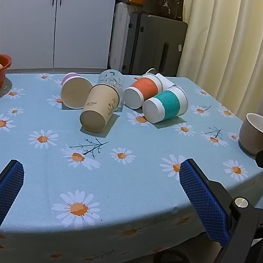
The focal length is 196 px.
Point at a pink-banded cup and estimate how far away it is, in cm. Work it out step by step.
Pixel: (74, 91)
Opposite edges: (67, 106), (81, 76)
Span in pixels = √((81 - 67)² + (106 - 76)²) = 33 px
True span ≈ 7.5 cm
Distance from the camera = focal length × true span / span in pixels = 196 × 7.5 / 33 = 44.5 cm
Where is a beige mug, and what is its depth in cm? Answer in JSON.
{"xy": [259, 133], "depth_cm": 31.6}
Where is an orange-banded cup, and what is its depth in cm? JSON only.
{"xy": [143, 91], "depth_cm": 45.4}
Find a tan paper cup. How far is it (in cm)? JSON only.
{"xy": [100, 108], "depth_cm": 36.0}
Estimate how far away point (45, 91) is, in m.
0.506
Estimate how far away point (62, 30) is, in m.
1.565
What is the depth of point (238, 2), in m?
0.814
